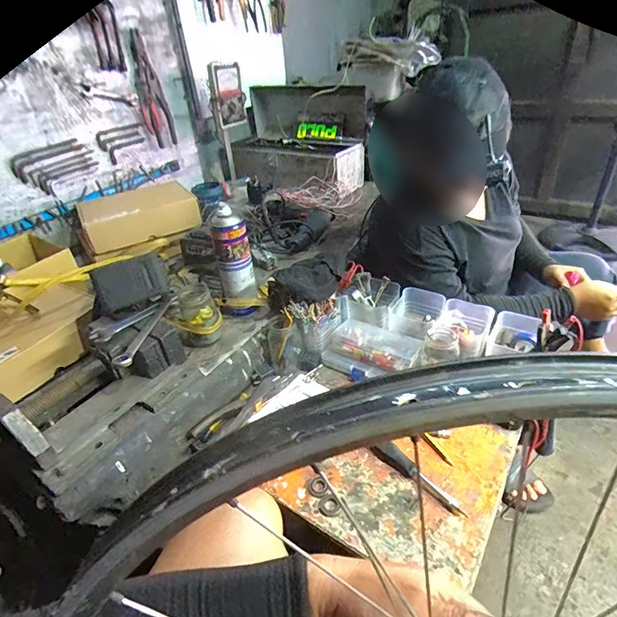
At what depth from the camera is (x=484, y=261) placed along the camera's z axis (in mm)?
877

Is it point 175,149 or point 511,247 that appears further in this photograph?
point 175,149

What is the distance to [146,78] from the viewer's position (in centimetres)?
111.6

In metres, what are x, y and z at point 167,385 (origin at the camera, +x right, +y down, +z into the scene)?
(-0.225, 0.124, 0.634)

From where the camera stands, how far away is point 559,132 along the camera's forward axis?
2119 mm

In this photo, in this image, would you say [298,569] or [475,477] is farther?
[475,477]

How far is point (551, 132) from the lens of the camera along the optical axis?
2137 millimetres

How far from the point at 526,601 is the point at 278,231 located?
101.9cm

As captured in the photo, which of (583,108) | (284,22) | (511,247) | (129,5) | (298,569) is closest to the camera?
(298,569)

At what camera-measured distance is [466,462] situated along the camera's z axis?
1.914ft

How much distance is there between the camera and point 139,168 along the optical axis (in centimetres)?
117.5

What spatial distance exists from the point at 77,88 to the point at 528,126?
2.19 m

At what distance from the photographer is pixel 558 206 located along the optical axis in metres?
2.32

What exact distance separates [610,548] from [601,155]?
6.445 ft

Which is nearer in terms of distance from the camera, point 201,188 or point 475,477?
point 475,477

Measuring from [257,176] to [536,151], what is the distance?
1746 millimetres

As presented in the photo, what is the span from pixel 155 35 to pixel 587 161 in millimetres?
2170

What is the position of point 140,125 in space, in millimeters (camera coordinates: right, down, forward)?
(-489, -534, 1155)

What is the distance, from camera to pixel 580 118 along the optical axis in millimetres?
2027

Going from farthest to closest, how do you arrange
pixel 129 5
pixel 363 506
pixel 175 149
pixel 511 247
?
pixel 175 149
pixel 129 5
pixel 511 247
pixel 363 506

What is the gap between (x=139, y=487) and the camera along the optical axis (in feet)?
1.94

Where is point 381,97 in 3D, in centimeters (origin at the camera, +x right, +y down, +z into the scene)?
(24.5, -70.4, 132.3)

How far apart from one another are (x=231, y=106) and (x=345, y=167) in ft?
1.34
